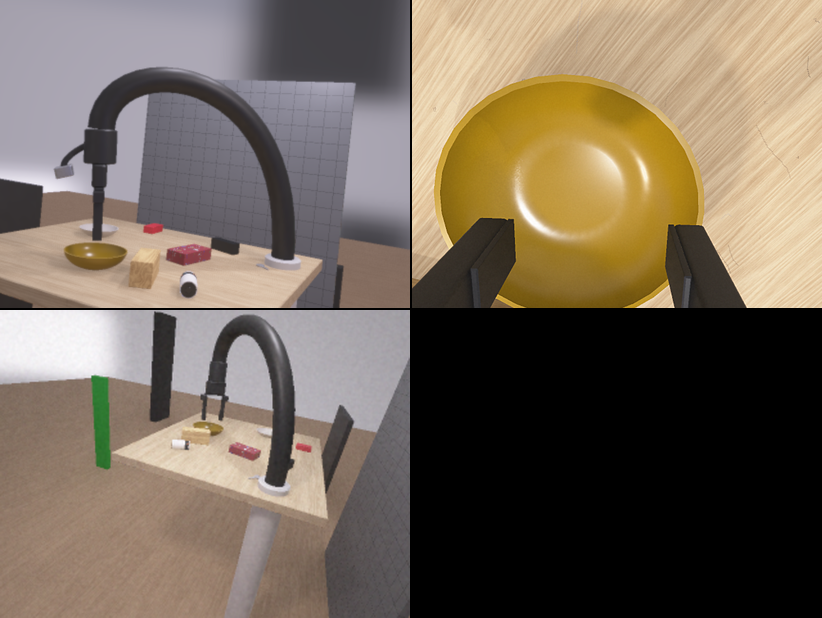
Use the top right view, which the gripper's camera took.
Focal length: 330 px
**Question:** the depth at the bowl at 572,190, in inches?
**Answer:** 8 in

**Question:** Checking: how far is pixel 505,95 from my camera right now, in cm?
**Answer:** 15 cm

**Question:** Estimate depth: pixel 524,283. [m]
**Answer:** 0.19 m

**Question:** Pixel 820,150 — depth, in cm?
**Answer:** 19 cm

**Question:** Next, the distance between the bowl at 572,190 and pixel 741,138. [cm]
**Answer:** 10 cm

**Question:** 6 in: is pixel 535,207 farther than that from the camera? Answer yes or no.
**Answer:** yes

